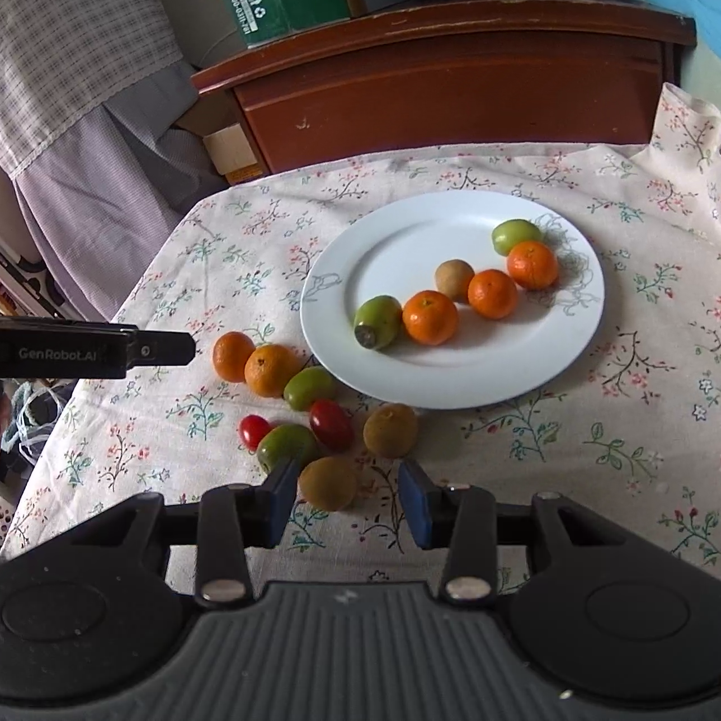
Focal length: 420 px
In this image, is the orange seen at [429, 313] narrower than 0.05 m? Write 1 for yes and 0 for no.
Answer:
1
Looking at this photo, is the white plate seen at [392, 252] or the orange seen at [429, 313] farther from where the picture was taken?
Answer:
The white plate
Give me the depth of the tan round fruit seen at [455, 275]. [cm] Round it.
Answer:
25 cm
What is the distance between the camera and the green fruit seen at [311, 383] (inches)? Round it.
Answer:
9 in
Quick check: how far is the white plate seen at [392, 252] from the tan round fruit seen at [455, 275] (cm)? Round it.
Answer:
8 cm
